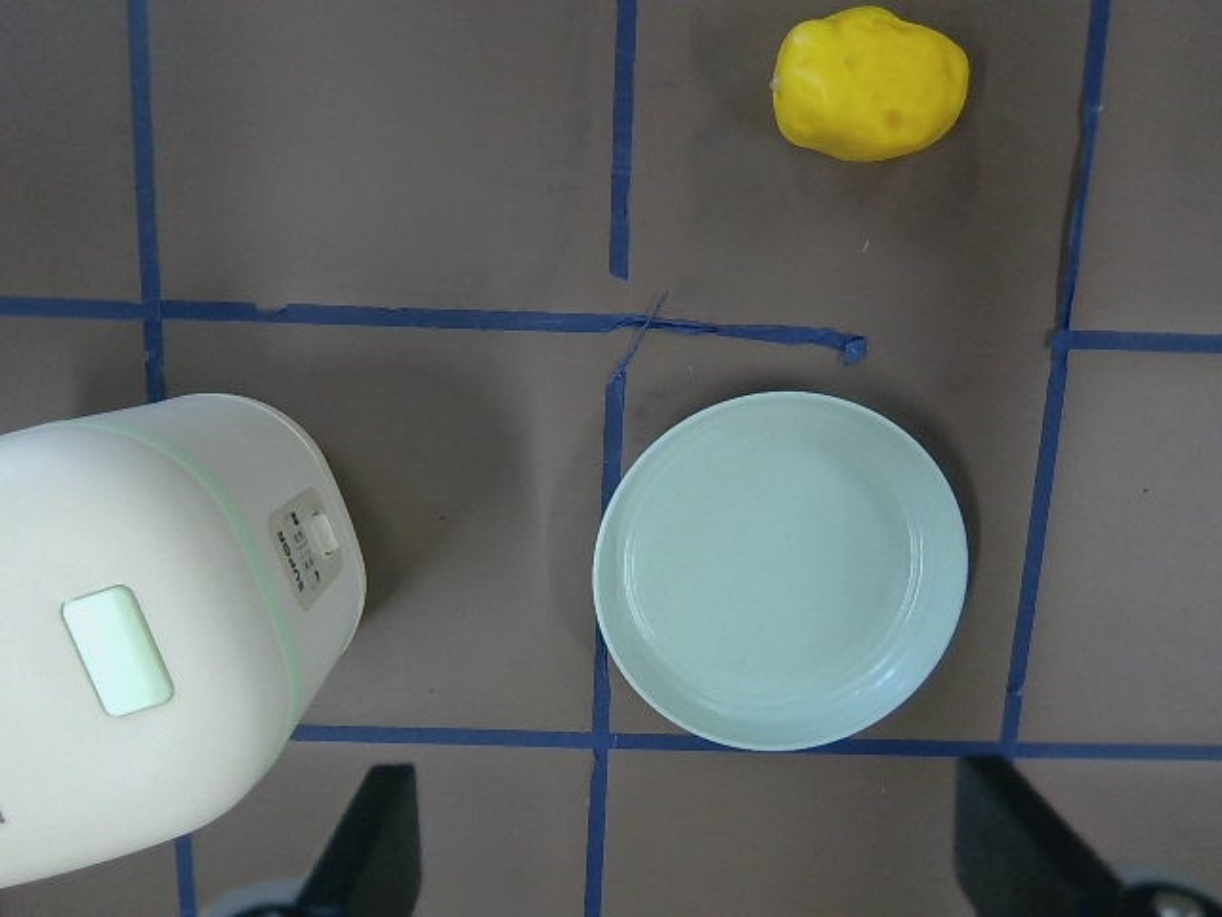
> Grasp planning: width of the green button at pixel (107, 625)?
about 2.6 cm
